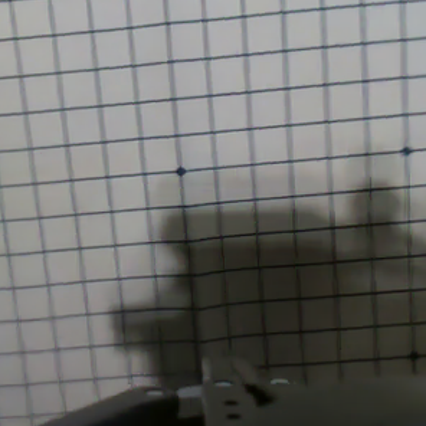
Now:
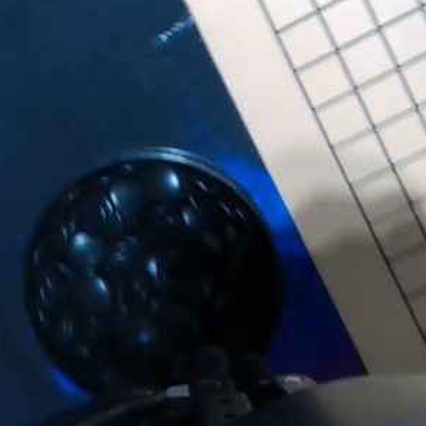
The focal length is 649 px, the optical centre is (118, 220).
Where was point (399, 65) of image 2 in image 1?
out of view
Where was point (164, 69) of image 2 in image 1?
out of view
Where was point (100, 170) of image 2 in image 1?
out of view
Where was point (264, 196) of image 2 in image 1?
out of view
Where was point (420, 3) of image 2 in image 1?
out of view
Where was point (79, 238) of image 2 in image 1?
out of view
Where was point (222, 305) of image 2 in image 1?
out of view
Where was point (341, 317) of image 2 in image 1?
out of view
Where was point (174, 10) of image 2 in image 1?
out of view
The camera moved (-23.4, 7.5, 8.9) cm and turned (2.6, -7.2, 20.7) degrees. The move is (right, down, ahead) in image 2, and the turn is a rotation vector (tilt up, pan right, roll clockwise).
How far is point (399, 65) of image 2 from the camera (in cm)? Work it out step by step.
Match in image 1: out of view, so can't triangulate
Depth ≈ 34.2 cm
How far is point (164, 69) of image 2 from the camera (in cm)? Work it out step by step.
Match in image 1: out of view, so can't triangulate
Depth ≈ 35.4 cm
